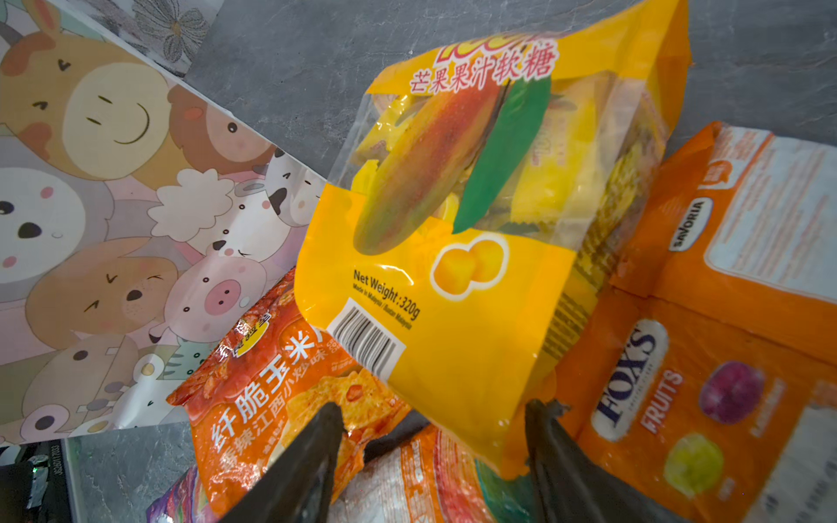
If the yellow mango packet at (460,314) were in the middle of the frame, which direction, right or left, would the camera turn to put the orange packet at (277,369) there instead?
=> left
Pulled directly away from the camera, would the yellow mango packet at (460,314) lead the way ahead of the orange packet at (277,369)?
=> no
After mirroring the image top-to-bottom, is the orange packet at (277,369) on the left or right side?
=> left
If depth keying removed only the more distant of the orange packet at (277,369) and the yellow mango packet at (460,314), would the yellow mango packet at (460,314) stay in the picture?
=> yes
